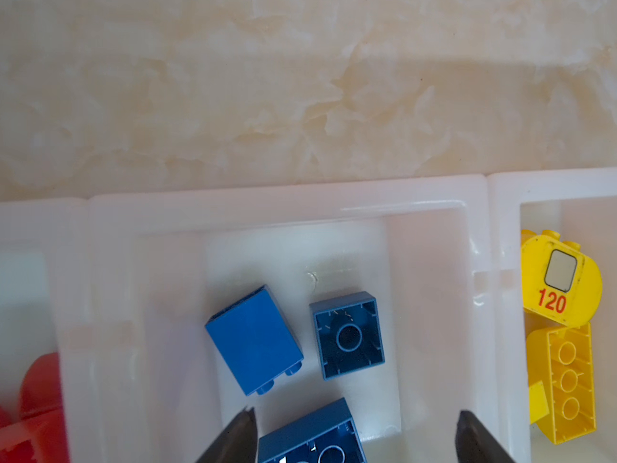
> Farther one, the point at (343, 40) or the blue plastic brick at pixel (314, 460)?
the point at (343, 40)
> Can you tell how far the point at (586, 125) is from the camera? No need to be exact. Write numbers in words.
one hundred ninety-three millimetres
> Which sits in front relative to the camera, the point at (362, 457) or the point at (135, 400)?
the point at (135, 400)
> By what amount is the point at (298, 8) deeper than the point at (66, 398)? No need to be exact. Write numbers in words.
eighty-three millimetres
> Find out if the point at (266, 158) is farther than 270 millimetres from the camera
no
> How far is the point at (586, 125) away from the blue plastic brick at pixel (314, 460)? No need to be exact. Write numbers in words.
two hundred fifty-five millimetres
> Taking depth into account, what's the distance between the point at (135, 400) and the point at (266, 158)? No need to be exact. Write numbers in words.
one hundred sixteen millimetres
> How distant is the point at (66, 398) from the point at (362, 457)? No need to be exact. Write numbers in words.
one hundred twenty-five millimetres
